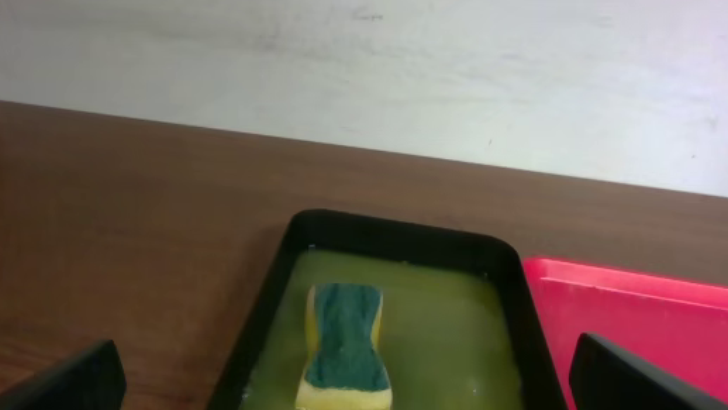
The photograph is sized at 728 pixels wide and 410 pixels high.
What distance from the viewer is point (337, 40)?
56.0 centimetres

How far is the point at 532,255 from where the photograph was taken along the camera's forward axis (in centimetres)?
44.8

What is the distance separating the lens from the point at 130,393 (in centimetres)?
26.5

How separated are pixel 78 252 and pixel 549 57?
1.775 ft

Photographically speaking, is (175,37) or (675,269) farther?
(175,37)

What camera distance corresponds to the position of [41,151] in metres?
0.507

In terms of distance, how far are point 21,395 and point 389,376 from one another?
0.252 m

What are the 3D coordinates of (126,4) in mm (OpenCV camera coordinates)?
(-298, -250, 556)

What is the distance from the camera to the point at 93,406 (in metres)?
0.084

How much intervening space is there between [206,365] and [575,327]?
276 millimetres

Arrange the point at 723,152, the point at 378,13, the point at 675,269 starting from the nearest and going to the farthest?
1. the point at 675,269
2. the point at 378,13
3. the point at 723,152

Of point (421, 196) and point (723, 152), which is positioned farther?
point (723, 152)

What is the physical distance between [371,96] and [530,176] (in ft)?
0.770

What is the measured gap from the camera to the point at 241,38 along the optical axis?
0.567 m

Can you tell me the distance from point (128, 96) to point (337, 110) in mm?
288

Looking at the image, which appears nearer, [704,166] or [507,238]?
[507,238]

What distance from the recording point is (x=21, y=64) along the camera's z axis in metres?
0.603

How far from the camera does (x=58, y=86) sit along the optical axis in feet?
2.016

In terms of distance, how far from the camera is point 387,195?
1.697 ft

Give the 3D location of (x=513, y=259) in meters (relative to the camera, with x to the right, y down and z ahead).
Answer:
(0.121, 0.044, 0.375)

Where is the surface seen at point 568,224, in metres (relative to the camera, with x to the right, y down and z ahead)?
(0.225, 0.022, 0.511)

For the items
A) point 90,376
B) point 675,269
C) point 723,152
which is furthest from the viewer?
point 723,152

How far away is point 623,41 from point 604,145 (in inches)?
5.19
